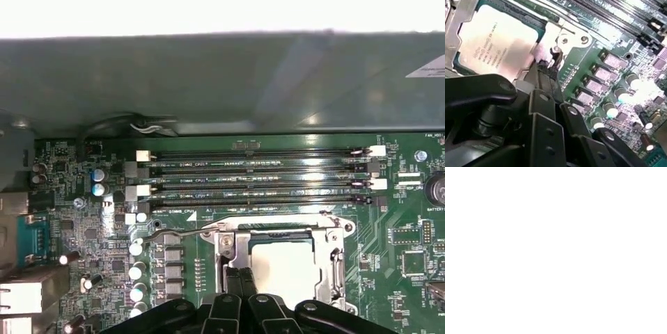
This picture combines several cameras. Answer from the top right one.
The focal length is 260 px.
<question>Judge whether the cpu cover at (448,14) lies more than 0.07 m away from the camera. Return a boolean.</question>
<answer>true</answer>
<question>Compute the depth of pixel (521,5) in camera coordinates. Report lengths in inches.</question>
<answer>6.0 in</answer>
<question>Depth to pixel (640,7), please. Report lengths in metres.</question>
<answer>0.161 m</answer>
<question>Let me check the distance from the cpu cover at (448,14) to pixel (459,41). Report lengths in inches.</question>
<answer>0.7 in</answer>
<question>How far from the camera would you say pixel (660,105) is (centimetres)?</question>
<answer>19.9 cm</answer>
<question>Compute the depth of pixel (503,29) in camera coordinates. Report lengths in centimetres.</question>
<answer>15.3 cm</answer>
